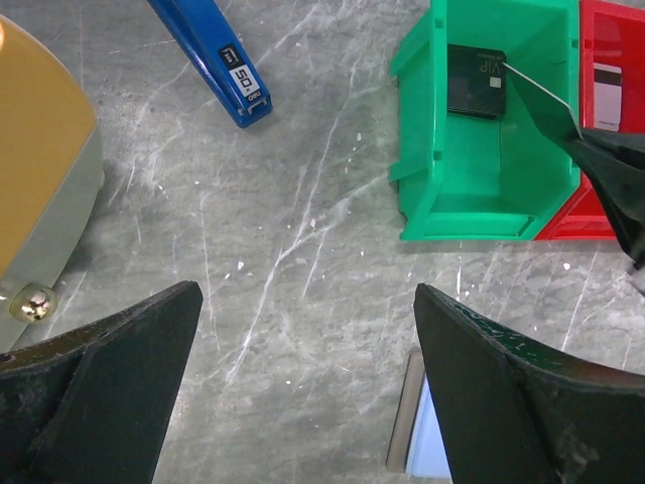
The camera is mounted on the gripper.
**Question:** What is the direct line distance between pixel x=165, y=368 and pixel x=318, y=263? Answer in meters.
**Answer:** roughly 0.211 m

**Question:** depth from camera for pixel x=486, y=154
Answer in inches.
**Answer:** Around 14.2 in.

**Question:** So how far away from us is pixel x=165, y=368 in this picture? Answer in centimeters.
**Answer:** It's 12.0 cm away.

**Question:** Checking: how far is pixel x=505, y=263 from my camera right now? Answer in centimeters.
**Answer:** Maybe 36.4 cm.

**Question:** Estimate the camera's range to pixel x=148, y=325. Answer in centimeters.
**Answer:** That's 11.0 cm.

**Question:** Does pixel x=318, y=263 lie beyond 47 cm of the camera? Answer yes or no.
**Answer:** No

